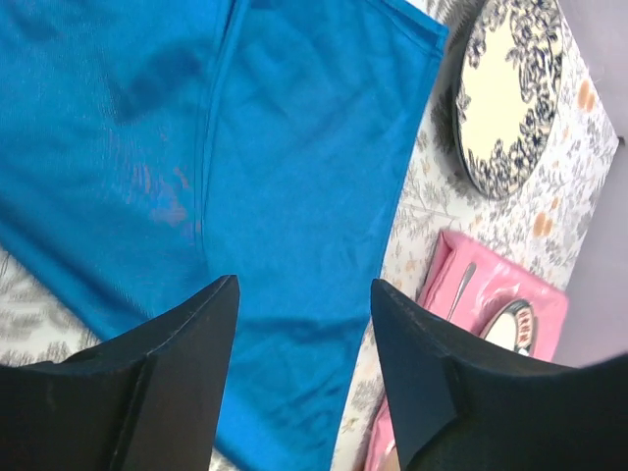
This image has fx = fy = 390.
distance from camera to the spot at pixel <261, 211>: 257mm.
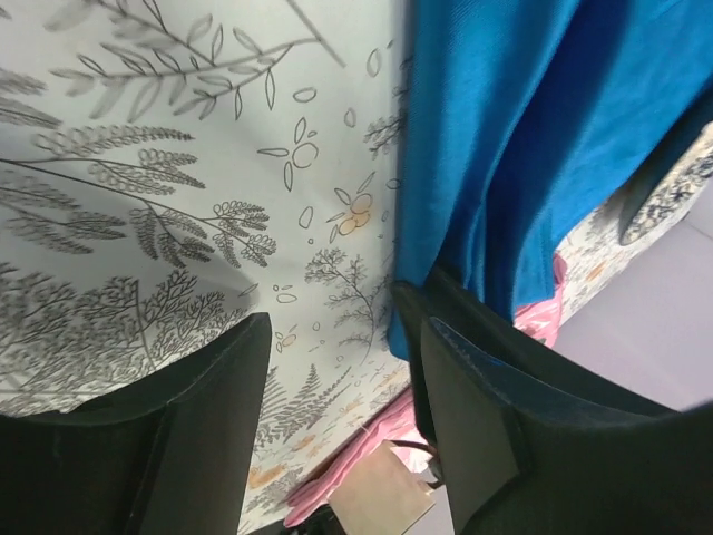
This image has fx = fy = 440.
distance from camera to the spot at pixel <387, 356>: 289mm.
